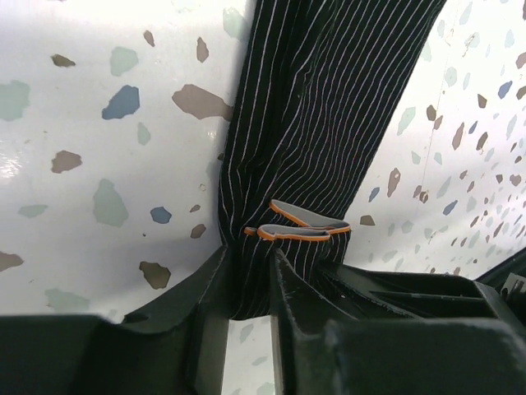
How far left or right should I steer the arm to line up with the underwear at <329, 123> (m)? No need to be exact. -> Roughly 0.04 m right for the underwear at <329, 123>.
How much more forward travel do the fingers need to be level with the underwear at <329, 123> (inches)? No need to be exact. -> The underwear at <329, 123>: 2 in.
